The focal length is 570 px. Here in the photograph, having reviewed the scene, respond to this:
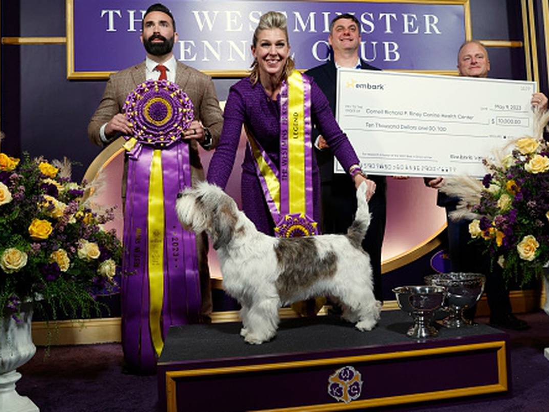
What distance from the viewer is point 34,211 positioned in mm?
2125

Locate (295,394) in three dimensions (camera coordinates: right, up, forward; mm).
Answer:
(73, -666, 2010)

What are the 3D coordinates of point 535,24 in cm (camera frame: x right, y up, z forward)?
(191, 133, 419)

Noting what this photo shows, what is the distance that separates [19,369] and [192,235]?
1.17m

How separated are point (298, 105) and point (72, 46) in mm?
1899

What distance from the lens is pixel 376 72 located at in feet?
10.5

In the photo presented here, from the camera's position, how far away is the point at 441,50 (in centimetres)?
415

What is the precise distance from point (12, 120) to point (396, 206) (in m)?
2.76

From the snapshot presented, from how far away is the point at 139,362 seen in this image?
280 centimetres

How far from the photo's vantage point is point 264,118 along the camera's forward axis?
2662 mm

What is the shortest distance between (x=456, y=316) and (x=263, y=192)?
104cm

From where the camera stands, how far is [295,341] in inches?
85.1

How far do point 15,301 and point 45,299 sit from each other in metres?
0.20

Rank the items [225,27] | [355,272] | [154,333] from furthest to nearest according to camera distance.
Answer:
1. [225,27]
2. [154,333]
3. [355,272]

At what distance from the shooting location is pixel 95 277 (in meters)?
2.31

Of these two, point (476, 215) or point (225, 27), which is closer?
point (476, 215)

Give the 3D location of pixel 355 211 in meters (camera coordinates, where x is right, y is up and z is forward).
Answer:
(0.43, -0.03, 3.07)

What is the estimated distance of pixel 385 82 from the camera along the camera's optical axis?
3.23 metres

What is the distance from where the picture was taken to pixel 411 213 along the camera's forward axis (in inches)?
168

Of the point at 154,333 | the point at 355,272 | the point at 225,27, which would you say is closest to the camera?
the point at 355,272

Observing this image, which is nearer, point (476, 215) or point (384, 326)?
point (384, 326)

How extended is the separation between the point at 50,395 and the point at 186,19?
2585 mm

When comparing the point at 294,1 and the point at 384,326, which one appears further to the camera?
the point at 294,1
